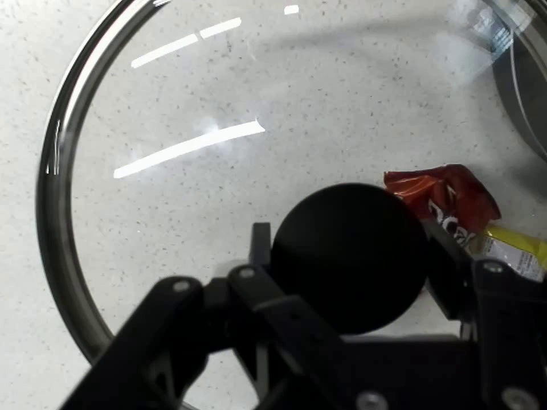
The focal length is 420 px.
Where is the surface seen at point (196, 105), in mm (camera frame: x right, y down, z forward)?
(-61, -79, 327)

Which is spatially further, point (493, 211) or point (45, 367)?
point (45, 367)

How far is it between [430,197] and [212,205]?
0.173 m

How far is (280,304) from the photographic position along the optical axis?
0.327 ft

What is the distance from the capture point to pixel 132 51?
31.5cm

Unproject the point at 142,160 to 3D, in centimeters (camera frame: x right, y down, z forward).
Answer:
(-10.8, -3.7, 34.0)

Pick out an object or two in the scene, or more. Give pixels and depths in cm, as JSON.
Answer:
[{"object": "yellow bag", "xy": [521, 251], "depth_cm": 33.9}, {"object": "crumpled red bag", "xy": [456, 200], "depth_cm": 30.1}]

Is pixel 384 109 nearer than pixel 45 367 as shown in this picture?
Yes

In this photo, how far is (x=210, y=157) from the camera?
34.1cm

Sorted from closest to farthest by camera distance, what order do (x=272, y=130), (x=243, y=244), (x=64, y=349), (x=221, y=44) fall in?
1. (x=221, y=44)
2. (x=272, y=130)
3. (x=243, y=244)
4. (x=64, y=349)

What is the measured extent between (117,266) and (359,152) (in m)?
0.233

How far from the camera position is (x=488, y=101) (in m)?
0.330

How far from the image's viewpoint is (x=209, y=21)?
0.309 m

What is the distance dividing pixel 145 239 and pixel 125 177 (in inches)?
2.25

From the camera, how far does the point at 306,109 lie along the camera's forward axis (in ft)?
1.083

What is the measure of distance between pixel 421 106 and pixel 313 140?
0.292 ft

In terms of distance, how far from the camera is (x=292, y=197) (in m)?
0.352

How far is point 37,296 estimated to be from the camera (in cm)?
37.8
